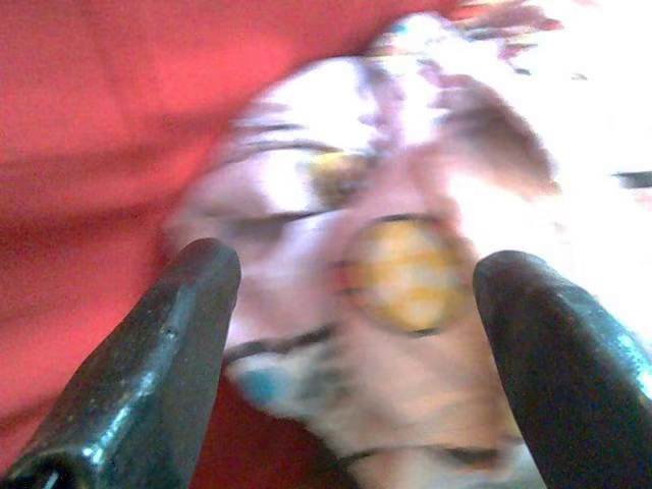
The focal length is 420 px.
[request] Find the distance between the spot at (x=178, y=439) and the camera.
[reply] 6.4 centimetres
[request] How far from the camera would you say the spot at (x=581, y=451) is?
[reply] 6.3 centimetres
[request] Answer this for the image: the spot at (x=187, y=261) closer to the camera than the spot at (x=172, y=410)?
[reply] No
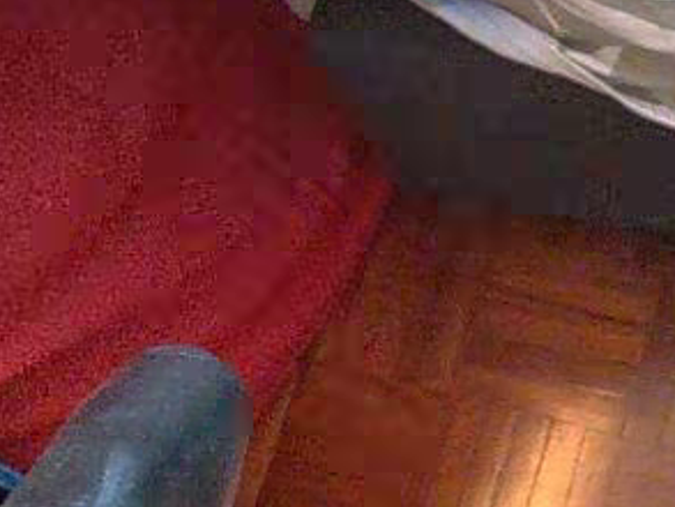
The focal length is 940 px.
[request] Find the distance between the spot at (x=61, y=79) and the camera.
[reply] 49.6 centimetres
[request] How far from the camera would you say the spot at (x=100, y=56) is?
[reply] 51.0 centimetres
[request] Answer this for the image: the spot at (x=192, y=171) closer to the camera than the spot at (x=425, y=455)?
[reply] Yes
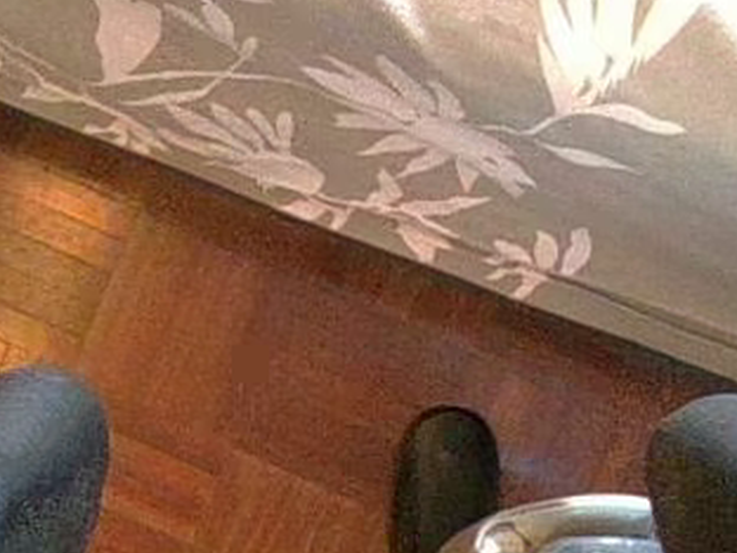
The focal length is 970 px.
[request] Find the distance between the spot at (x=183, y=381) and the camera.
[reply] 66.8 centimetres
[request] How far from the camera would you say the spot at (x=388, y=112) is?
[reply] 34.0 centimetres
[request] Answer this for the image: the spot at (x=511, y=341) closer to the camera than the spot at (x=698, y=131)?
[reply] No
